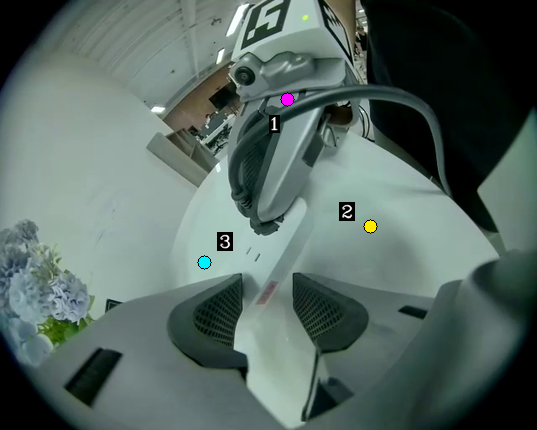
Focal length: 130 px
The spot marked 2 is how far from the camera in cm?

10.3 cm or so.

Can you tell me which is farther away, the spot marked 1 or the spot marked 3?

The spot marked 3 is farther.

